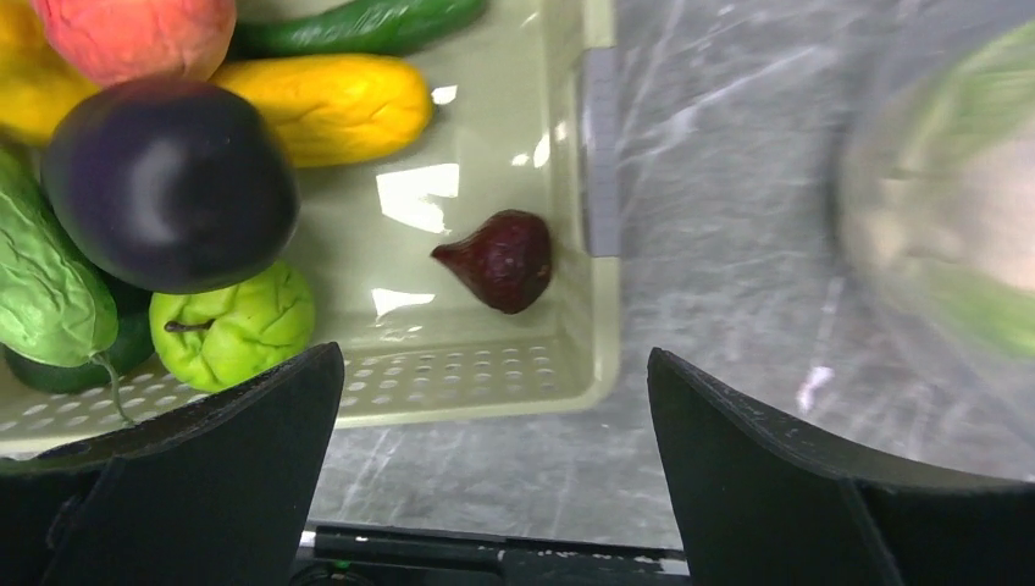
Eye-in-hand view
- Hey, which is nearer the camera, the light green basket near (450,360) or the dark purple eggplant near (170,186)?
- the dark purple eggplant
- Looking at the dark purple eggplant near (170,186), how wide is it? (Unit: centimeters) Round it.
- 8cm
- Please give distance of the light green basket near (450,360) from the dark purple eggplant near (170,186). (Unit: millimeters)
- 147mm
